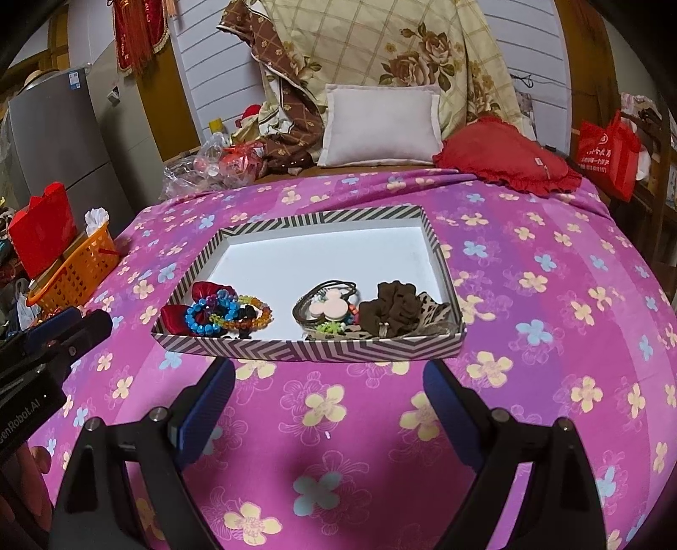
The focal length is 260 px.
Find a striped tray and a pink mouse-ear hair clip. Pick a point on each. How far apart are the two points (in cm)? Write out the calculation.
Striped tray: pixel (440, 346), depth: about 19.4 cm
Pink mouse-ear hair clip: pixel (323, 304), depth: about 24.4 cm
Difference in the image plane: about 10.2 cm
Depth difference = 24.4 - 19.4 = 5.0 cm
Total distance = sqrt(difference in the image plane^2 + depth difference^2) = sqrt(10.2^2 + 5.0^2) = 11.4 cm
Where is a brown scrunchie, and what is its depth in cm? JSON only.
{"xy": [393, 312], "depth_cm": 21.1}
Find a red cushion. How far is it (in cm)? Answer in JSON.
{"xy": [490, 149], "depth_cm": 47.8}
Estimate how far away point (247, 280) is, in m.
0.345
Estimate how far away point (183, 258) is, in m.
0.447
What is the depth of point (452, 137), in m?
0.609
